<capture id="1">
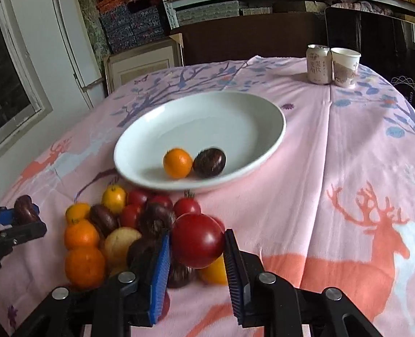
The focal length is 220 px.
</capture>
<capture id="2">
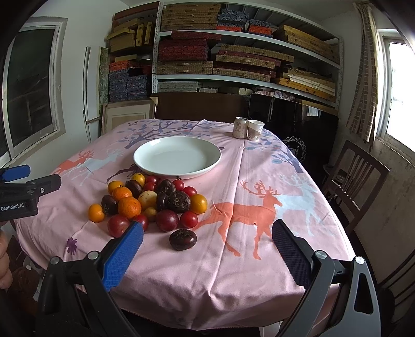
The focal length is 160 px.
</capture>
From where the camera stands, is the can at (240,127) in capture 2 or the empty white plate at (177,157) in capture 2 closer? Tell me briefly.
Closer: the empty white plate

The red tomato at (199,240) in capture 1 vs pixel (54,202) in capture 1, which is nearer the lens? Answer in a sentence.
The red tomato at (199,240) in capture 1 is in front.

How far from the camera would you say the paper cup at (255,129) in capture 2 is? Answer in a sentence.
The paper cup at (255,129) in capture 2 sits about 0.651 m away.

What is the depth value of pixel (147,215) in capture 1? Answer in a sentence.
It's about 0.212 m away.

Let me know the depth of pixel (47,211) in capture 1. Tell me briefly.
Estimated at 0.296 m.

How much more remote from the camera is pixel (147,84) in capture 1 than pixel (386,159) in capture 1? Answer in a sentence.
Pixel (147,84) in capture 1 sits 0.460 m further back.

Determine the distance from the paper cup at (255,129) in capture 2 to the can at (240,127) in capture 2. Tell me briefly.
Roughly 0.069 m in a straight line.

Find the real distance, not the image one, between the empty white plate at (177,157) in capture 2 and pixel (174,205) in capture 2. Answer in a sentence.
They're about 0.248 m apart.

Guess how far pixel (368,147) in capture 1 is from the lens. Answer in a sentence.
The camera is 0.259 m from pixel (368,147) in capture 1.

